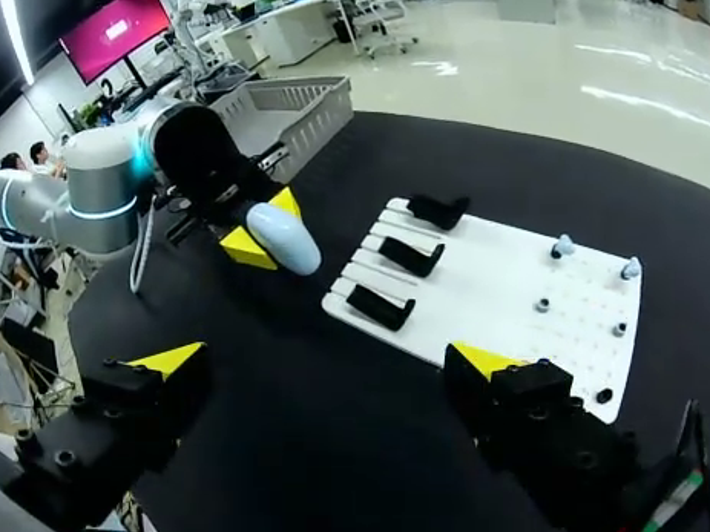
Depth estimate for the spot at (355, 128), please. approximately 511 mm
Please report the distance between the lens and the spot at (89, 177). approximately 271 mm
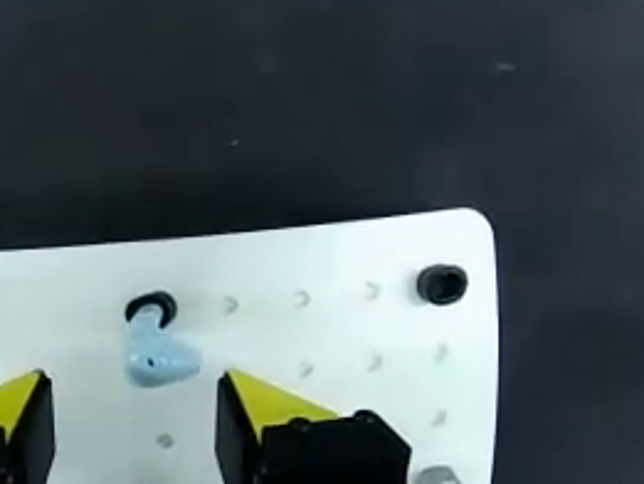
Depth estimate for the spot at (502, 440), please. approximately 152 mm
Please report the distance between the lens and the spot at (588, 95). approximately 159 mm
